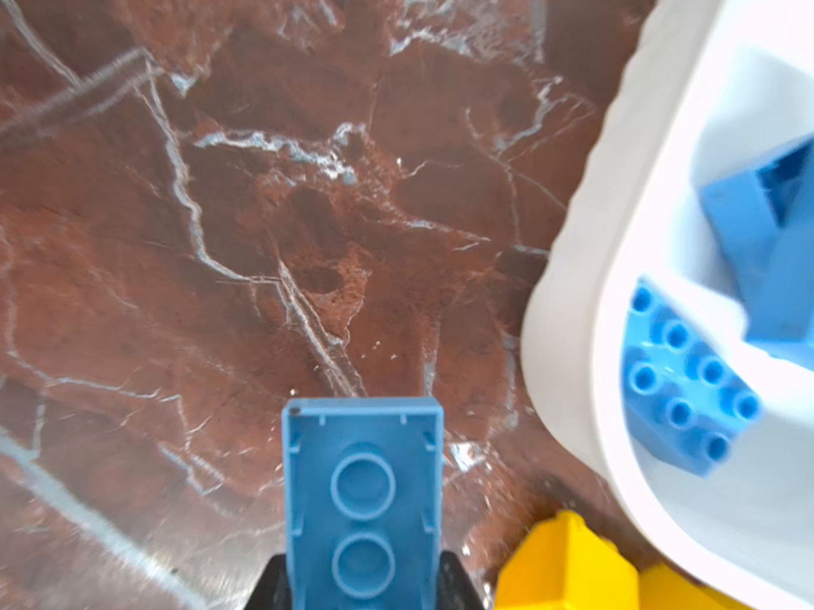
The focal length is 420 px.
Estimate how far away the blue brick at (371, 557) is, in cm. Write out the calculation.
Actual size ≈ 3.1 cm
Opposite edges: (287, 557), (437, 557)
Apparent size = 437 − 287 = 150 px
Depth = focal length × actual size / apparent size = 420 × 3.1 / 150 = 8.7 cm
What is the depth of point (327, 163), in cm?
14.6
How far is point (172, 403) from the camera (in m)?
0.145
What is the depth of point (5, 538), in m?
0.142
